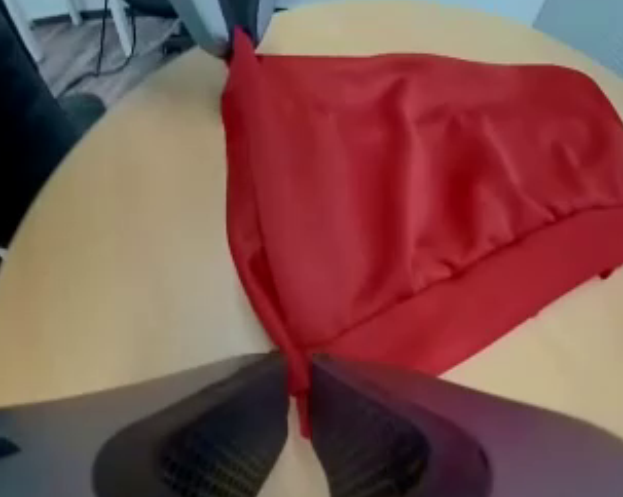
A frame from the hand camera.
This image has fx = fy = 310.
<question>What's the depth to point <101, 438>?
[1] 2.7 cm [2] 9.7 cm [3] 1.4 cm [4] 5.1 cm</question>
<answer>[4] 5.1 cm</answer>
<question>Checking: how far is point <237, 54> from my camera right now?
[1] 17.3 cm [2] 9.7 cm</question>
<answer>[1] 17.3 cm</answer>
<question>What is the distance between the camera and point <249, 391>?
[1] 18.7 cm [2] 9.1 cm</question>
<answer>[2] 9.1 cm</answer>
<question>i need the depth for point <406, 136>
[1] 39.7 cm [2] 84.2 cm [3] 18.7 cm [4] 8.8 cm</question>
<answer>[3] 18.7 cm</answer>
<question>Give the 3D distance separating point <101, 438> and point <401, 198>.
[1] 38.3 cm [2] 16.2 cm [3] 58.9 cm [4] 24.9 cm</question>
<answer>[2] 16.2 cm</answer>
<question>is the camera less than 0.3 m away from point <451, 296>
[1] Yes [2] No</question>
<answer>[1] Yes</answer>
